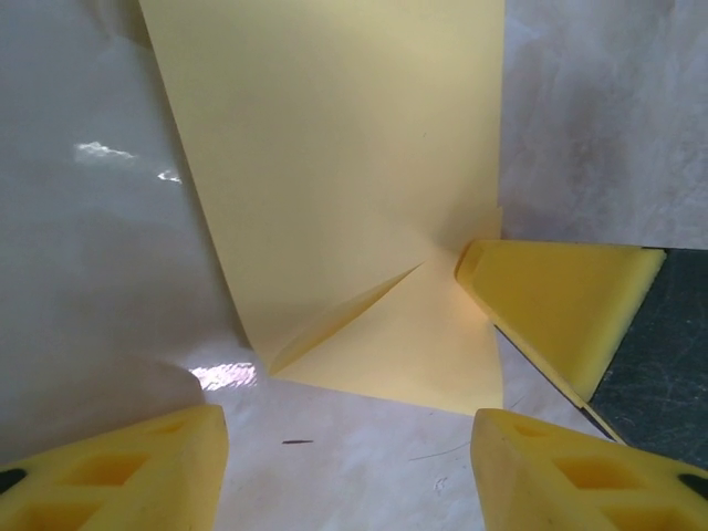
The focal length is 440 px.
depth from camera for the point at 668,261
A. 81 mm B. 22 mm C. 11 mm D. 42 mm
A

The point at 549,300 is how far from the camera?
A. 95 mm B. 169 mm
A

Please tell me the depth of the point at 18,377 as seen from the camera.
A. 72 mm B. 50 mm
A

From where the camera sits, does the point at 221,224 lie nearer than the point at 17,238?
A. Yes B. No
B

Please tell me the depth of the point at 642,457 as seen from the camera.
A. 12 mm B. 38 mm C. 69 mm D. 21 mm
C

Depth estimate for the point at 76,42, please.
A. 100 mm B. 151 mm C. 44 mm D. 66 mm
D

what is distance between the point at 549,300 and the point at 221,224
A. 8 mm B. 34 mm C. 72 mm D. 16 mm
C

